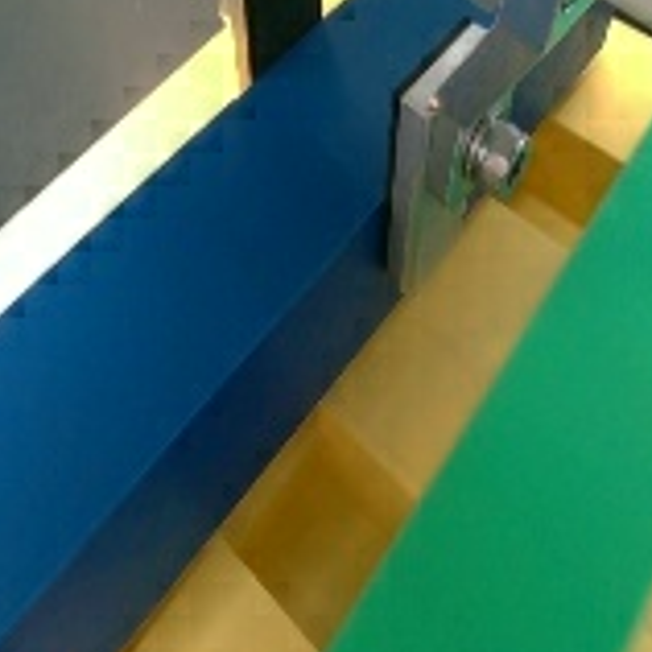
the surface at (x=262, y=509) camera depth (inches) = 6.2
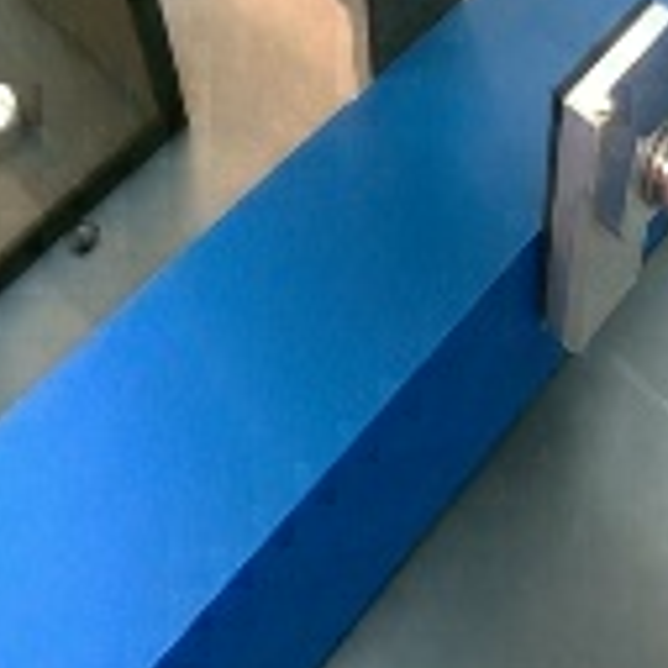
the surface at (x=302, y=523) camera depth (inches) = 4.2
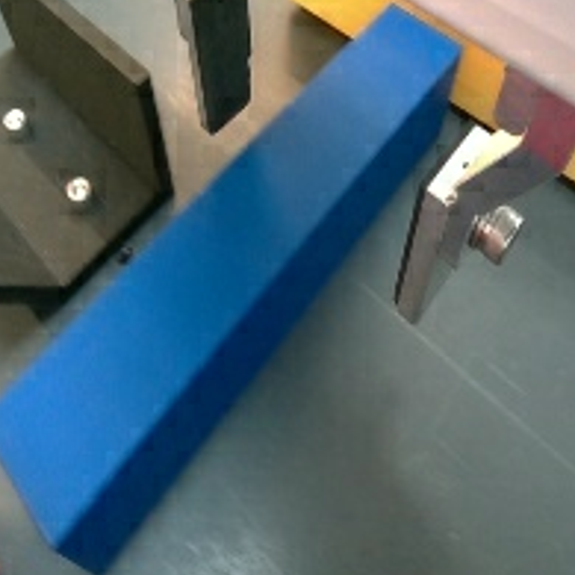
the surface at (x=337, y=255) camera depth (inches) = 7.1
